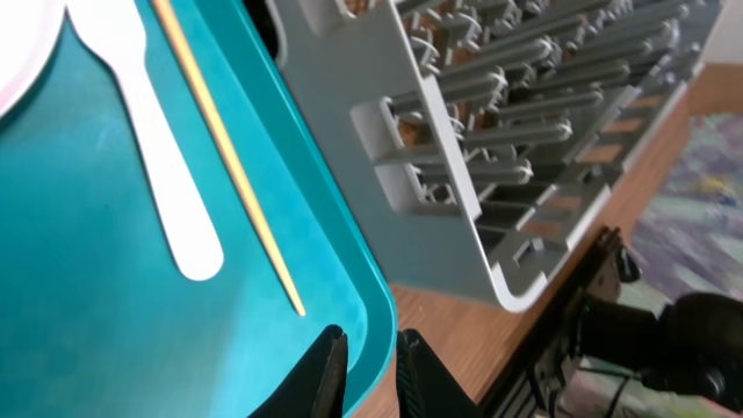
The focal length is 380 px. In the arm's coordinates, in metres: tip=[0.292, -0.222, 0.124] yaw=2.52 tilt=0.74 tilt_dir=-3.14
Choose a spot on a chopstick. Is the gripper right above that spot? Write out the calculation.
Chopstick: pixel (259, 216)
Where the gripper would land: (225, 263)
Gap right in the image ≈ 0.018 m
Gap up in the image ≈ 0.024 m
Image right, in the arm's axes = (cos(yaw), sin(yaw)) = (cos(2.52), sin(2.52)) = (-0.813, 0.582)
Image up, in the arm's axes = (-sin(yaw), cos(yaw)) = (-0.582, -0.813)
Move = gap right × image right + gap up × image up = 0.018 × (-0.813, 0.582) + 0.024 × (-0.582, -0.813) = (-0.029, -0.009) m
New position = tip + move = (0.292, -0.222) + (-0.029, -0.009) = (0.263, -0.231) m
Distance to move = √((-0.029)² + (-0.009)²) = 0.030 m
Lined up (within 0.02 m)? 0.030 ≥ 0.02, so no
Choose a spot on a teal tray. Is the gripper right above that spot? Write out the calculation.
Teal tray: pixel (132, 341)
Where the gripper would land: (225, 263)
Gap right in the image ≈ -0.042 m
Gap up in the image ≈ -0.035 m
Image right, in the arm's axes = (cos(yaw), sin(yaw)) = (cos(2.52), sin(2.52)) = (-0.813, 0.582)
Image up, in the arm's axes = (-sin(yaw), cos(yaw)) = (-0.582, -0.813)
Move = gap right × image right + gap up × image up = -0.042 × (-0.813, 0.582) + (-0.035) × (-0.582, -0.813) = (0.055, 0.004) m
New position = tip + move = (0.292, -0.222) + (0.055, 0.004) = (0.347, -0.218) m
Distance to move = √(0.055² + 0.004²) = 0.055 m
Lined up (within 0.02 m)? 0.055 ≥ 0.02, so no
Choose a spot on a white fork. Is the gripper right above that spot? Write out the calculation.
White fork: pixel (107, 21)
Where the gripper would land: (225, 263)
Gap right in the image ≈ -0.049 m
Gap up in the image ≈ 0.110 m
Image right, in the arm's axes = (cos(yaw), sin(yaw)) = (cos(2.52), sin(2.52)) = (-0.813, 0.582)
Image up, in the arm's axes = (-sin(yaw), cos(yaw)) = (-0.582, -0.813)
Move = gap right × image right + gap up × image up = -0.049 × (-0.813, 0.582) + 0.110 × (-0.582, -0.813) = (-0.024, -0.118) m
New position = tip + move = (0.292, -0.222) + (-0.024, -0.118) = (0.268, -0.340) m
Distance to move = √((-0.024)² + (-0.118)²) = 0.120 m
Lined up (within 0.02 m)? 0.120 ≥ 0.02, so no
